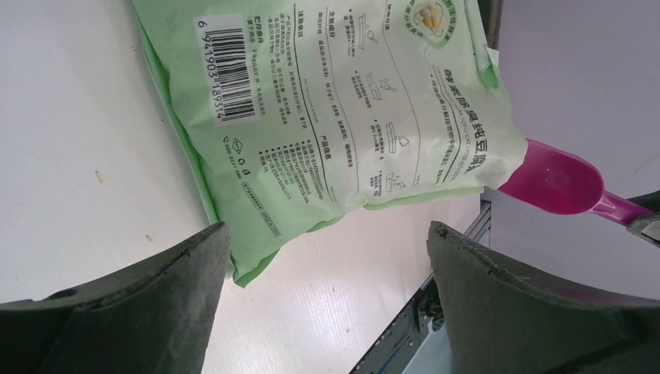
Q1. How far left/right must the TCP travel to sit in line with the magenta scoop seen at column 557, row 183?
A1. 21.3 cm right

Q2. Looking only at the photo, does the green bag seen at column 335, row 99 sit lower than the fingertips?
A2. no

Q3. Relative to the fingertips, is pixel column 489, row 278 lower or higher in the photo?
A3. lower

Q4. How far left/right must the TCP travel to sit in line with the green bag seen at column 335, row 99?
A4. 0.5 cm right

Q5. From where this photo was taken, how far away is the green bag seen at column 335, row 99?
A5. 24.7 cm

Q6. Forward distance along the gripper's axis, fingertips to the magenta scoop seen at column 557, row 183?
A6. 11.8 cm

